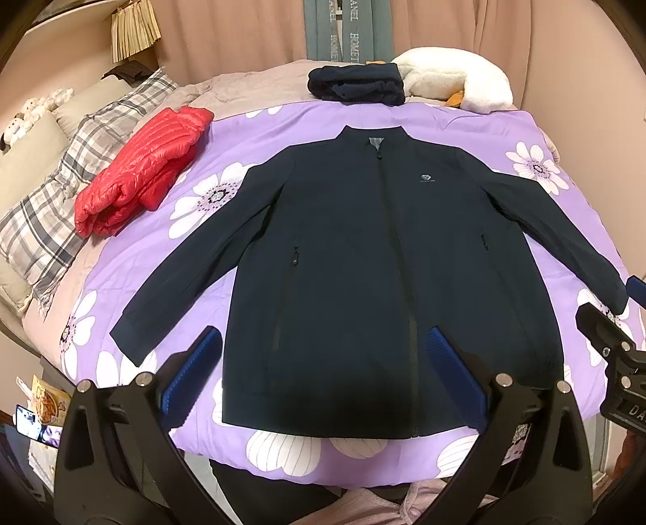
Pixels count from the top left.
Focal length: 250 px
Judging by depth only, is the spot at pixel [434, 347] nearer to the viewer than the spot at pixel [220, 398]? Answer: yes
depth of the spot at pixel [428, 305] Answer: 31.5 cm
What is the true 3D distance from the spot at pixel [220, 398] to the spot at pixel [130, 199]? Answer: 54.2 cm
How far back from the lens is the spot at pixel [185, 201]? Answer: 55.0 cm
